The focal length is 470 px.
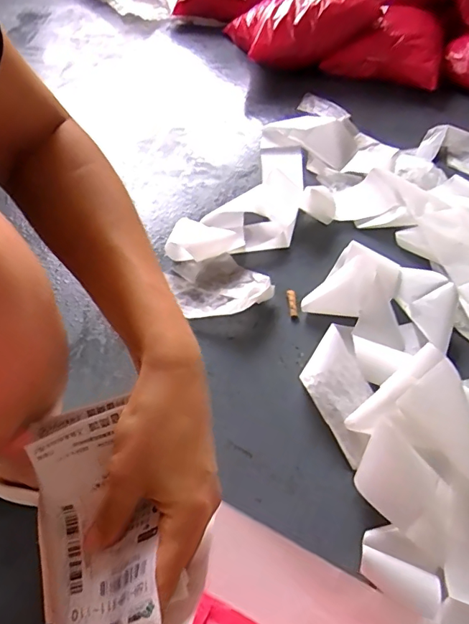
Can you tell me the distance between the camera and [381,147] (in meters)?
0.901

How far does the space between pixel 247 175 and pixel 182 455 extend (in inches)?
27.40

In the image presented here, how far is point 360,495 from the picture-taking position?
501mm

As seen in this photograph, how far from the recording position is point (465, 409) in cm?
51.4

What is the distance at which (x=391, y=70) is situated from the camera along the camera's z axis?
3.454ft

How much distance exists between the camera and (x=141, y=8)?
1180mm

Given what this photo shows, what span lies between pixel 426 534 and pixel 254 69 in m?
0.992

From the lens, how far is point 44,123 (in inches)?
11.61

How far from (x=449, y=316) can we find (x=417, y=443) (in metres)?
0.238

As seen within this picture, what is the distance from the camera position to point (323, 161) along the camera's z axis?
2.861ft

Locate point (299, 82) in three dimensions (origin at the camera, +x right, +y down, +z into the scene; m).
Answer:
(0.143, -0.513, 1.077)

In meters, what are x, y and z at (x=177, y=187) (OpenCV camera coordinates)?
(-0.102, -0.220, 0.839)

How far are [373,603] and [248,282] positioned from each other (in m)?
0.442

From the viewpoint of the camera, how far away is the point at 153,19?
3.877 ft

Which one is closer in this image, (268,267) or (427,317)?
(427,317)

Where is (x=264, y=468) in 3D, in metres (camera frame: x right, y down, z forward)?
(0.034, 0.179, 0.533)

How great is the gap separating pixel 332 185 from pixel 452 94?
0.456 metres

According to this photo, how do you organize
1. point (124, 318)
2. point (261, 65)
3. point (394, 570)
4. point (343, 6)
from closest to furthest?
point (124, 318) → point (394, 570) → point (343, 6) → point (261, 65)

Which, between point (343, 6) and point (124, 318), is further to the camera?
point (343, 6)

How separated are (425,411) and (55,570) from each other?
405 mm

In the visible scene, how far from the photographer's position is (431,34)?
105.3cm

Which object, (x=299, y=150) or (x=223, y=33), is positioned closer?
(x=299, y=150)

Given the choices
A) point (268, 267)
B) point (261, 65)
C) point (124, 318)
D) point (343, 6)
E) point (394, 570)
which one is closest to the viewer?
point (124, 318)
